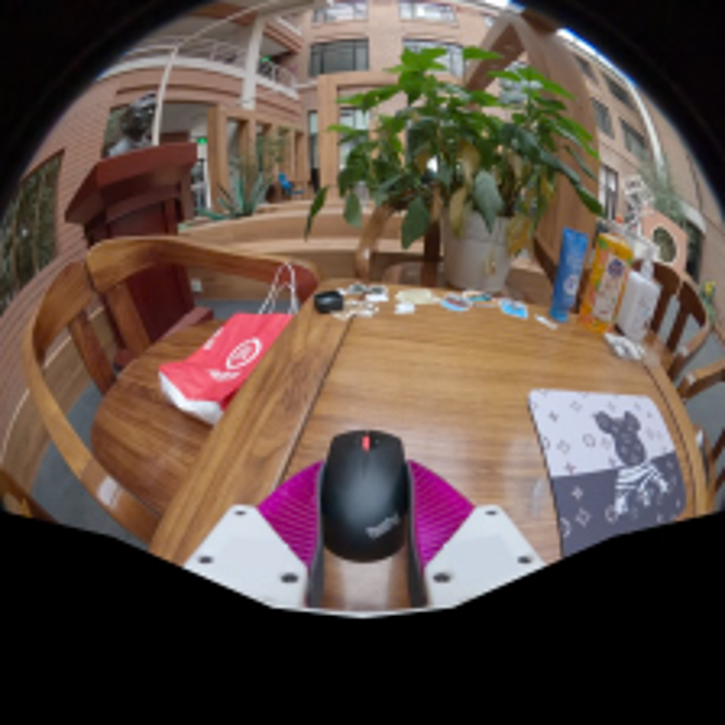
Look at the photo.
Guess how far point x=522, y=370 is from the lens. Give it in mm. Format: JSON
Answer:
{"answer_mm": 294}
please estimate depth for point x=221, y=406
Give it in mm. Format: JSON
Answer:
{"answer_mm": 378}
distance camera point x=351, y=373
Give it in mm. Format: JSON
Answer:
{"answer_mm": 294}
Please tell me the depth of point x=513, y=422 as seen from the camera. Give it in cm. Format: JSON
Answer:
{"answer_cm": 23.5}
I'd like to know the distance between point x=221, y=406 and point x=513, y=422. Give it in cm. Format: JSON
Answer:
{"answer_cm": 37.7}
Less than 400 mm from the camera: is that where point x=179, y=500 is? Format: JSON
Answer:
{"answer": true}
